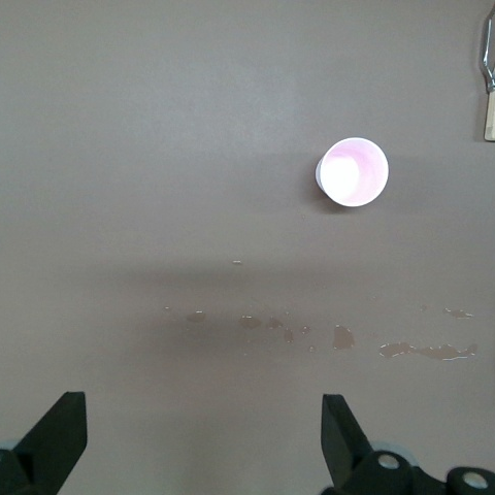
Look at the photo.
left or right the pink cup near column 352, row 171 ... right
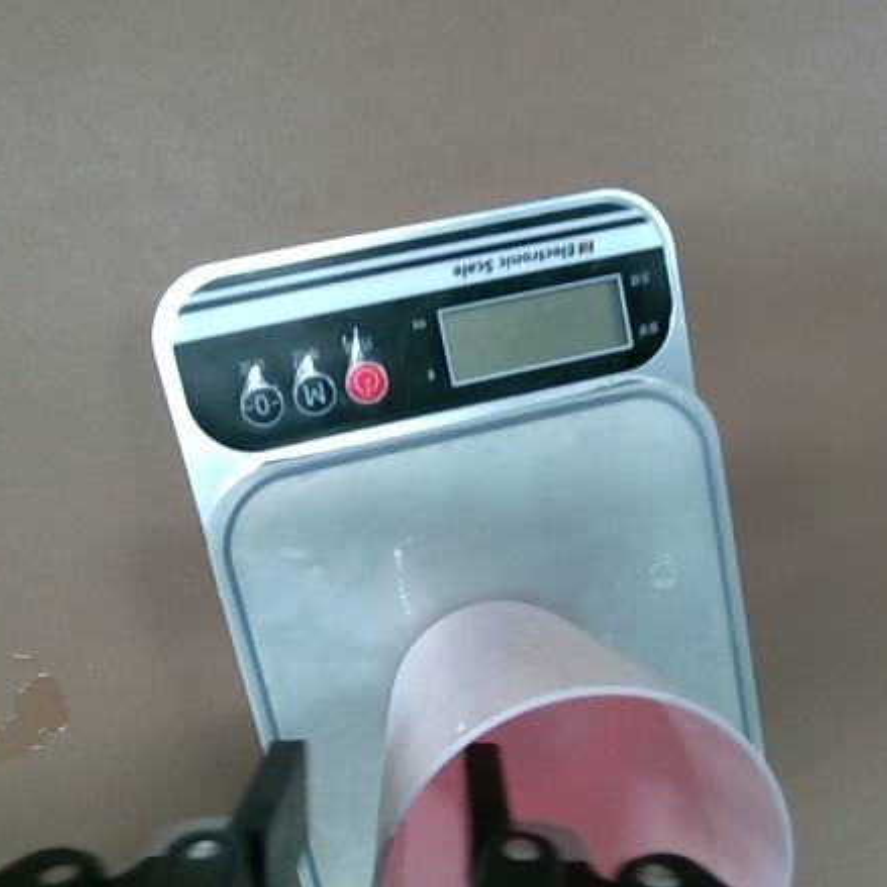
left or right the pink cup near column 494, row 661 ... right
